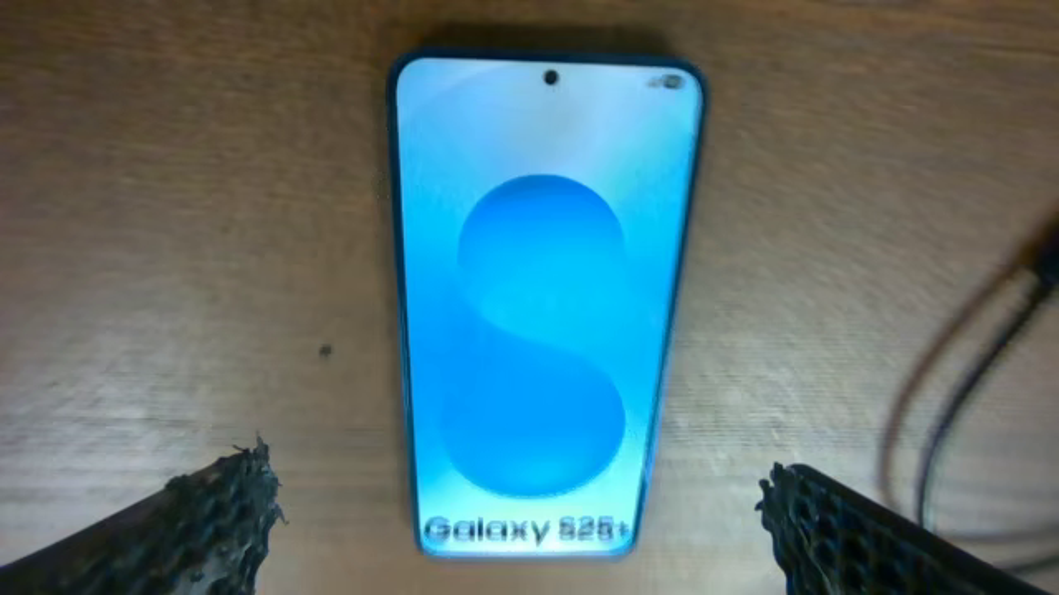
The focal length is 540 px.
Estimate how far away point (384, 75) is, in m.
0.13
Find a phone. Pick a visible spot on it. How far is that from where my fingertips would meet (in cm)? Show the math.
Where the fingertips would meet: at (525, 488), depth ≈ 9.5 cm
Phone: at (546, 141), depth ≈ 12.9 cm
Forward = object depth - fingertip depth = 12.9 - 9.5 = 3.4 cm
Right of the fingertips ≈ 0.5 cm
Down from the fingertips ≈ -7.1 cm
Total distance = √(forward² + right² + down²) = √(3.4² + 0.5² + (-7.1)²) = 7.9 cm
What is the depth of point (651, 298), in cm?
14.6
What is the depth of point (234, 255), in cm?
14.6
